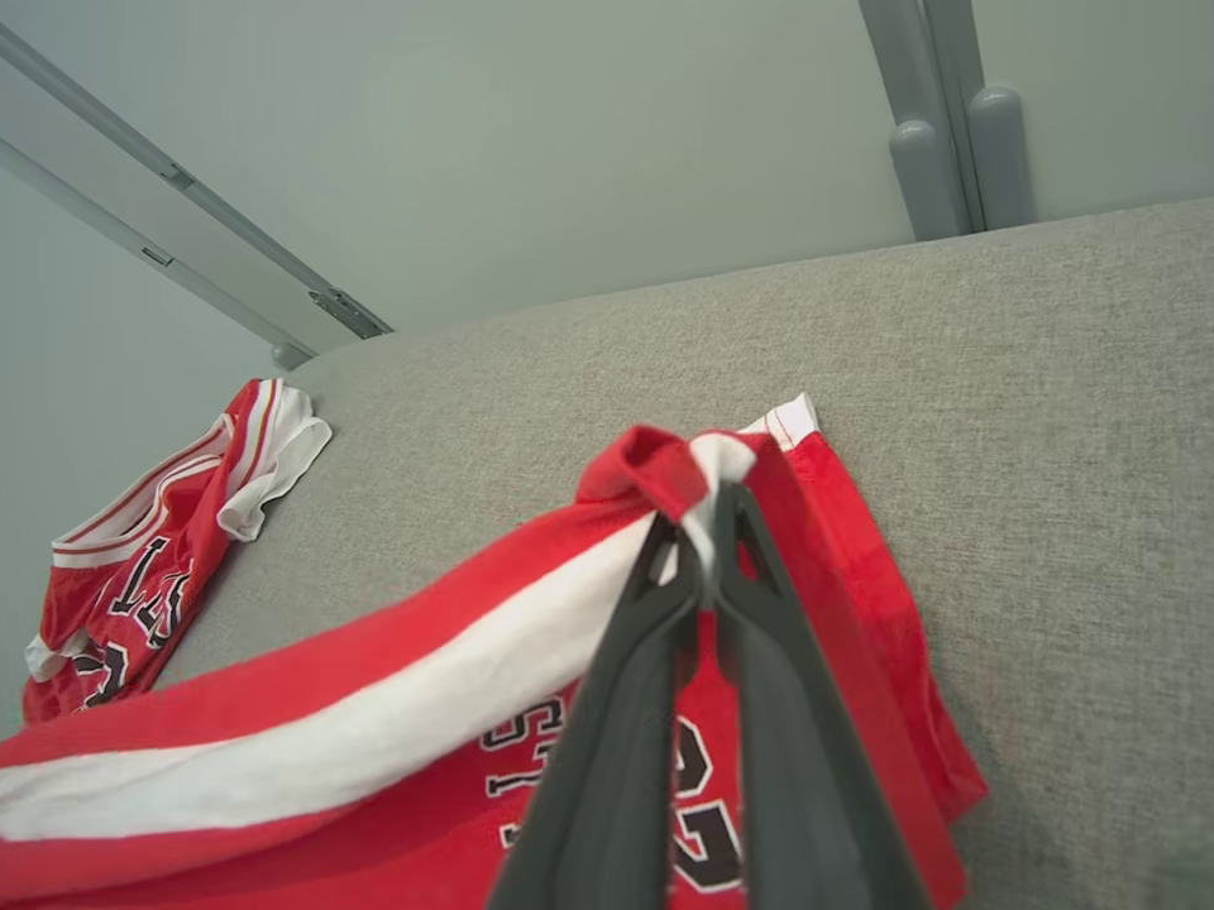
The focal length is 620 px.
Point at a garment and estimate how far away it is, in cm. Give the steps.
Pixel: (142, 554)
Edge pixels: (25, 720), (272, 379)
Size in pixels = √((272 - 25)² + (720 - 379)²) = 421 px
Real size ≈ 26.7 cm
Distance = focal length × real size / size in pixels = 620 × 26.7 / 421 = 39.3 cm
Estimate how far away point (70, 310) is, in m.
0.789
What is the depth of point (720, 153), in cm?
56.4
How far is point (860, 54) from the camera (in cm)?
45.6
